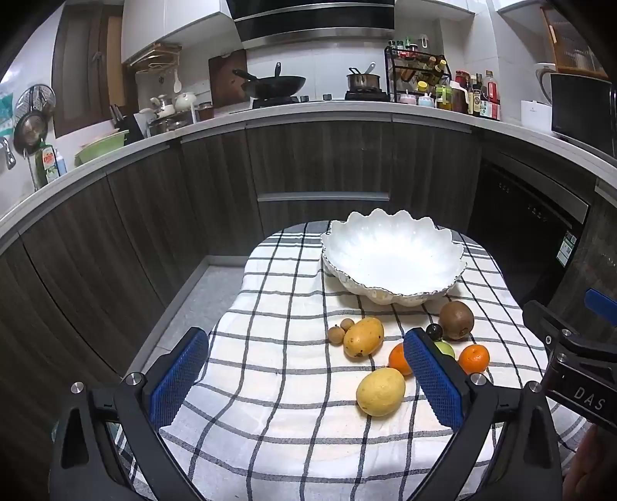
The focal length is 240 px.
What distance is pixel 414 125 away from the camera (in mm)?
739

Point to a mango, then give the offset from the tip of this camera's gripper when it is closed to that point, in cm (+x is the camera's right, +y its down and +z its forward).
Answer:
(363,336), offset (7.8, 6.5, 17.1)

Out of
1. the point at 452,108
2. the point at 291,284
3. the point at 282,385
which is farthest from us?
the point at 452,108

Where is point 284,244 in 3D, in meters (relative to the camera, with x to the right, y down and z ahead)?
(-0.052, -0.044, 0.576)

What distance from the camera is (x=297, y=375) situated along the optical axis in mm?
295

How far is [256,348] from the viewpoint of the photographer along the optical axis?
0.337 meters

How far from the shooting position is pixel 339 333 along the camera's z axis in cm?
32.7

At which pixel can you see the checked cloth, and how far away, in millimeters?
(285, 300), 417 millimeters

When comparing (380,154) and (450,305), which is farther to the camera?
(380,154)

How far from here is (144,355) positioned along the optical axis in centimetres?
77.9

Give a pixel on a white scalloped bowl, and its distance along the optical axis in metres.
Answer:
(391, 256), 0.489 metres

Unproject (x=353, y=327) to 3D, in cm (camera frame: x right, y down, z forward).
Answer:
(6.7, 9.2, 32.0)

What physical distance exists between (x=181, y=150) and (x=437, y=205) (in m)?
1.213

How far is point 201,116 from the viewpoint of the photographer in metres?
1.183

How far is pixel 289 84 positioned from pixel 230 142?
1.306ft

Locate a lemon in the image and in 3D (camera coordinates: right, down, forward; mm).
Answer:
(380, 391), at (80, 138, 217)

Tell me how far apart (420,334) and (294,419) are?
226 millimetres

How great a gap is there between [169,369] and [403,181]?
1.008 metres

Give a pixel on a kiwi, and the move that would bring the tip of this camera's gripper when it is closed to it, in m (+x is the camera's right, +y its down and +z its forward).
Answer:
[456,320], offset (0.222, 0.051, 0.160)

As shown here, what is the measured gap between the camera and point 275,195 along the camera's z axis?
102.5cm

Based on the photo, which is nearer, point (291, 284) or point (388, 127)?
point (291, 284)

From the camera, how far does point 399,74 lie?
3.035 ft
